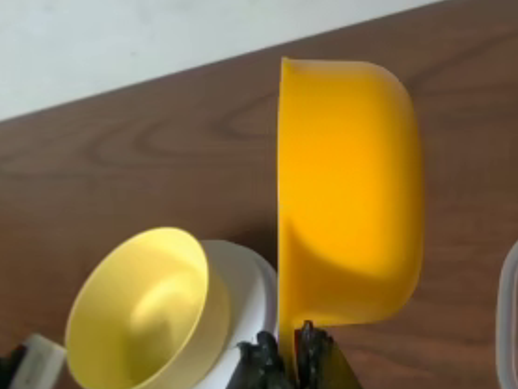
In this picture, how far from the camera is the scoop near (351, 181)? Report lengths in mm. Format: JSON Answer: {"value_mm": 101}
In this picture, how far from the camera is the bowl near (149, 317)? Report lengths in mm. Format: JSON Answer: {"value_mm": 440}
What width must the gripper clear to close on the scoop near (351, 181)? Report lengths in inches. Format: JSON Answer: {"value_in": 1.0}
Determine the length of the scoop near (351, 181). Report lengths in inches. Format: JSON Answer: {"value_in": 1.9}
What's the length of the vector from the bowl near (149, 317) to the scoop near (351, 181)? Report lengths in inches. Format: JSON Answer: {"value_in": 14.5}
